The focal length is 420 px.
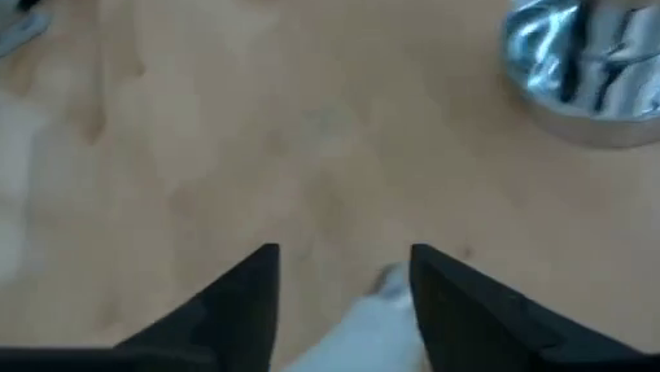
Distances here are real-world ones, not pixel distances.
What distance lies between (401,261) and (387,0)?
0.557 ft

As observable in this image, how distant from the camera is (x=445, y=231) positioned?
0.641 feet

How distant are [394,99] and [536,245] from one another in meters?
0.104

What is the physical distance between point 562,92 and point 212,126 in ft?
0.662

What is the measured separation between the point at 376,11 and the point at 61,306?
10.92 inches

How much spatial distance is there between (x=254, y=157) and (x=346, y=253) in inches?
3.43

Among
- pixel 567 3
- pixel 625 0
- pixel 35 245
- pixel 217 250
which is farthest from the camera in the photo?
pixel 35 245

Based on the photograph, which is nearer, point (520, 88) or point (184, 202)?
point (520, 88)

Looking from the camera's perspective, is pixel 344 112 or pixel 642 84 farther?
pixel 344 112

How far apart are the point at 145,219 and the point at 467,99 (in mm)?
206

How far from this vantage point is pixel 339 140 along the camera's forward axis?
0.779ft

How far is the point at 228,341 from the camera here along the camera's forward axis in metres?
0.062

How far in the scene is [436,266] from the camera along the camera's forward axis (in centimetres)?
9.2

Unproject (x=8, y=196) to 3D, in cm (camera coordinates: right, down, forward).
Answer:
(-26.8, 0.9, 33.2)

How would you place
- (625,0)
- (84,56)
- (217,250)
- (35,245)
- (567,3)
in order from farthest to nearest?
(84,56), (35,245), (217,250), (567,3), (625,0)

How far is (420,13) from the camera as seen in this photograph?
0.255 metres

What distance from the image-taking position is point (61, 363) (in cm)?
3.4

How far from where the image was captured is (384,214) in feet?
0.686

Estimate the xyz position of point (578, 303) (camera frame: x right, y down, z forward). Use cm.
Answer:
(9.5, 4.5, 16.6)

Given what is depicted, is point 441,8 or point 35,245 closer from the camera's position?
point 441,8

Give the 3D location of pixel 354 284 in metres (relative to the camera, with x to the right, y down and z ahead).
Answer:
(0.011, 0.046, 0.199)

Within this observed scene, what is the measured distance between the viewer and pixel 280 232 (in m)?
0.225

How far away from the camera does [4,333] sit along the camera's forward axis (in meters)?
0.268
